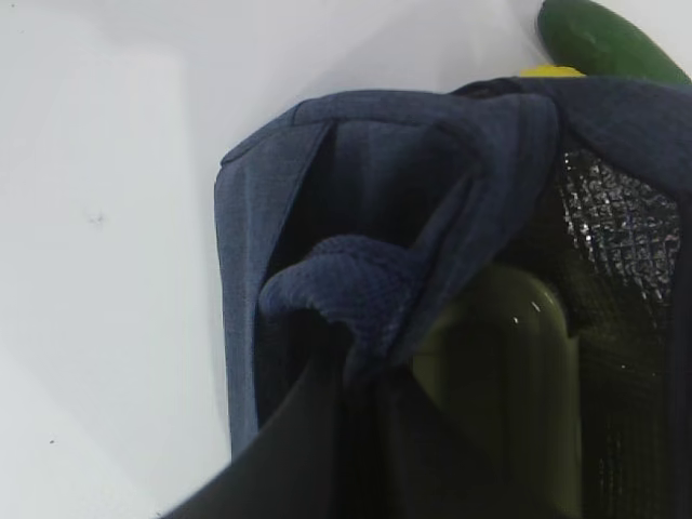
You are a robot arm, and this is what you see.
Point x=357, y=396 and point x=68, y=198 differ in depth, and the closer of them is point x=357, y=396.
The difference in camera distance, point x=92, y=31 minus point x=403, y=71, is -43 millimetres.
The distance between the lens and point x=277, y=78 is 254 millimetres.
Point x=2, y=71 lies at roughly 221 millimetres from the camera.
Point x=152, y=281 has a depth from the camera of 240 millimetres.
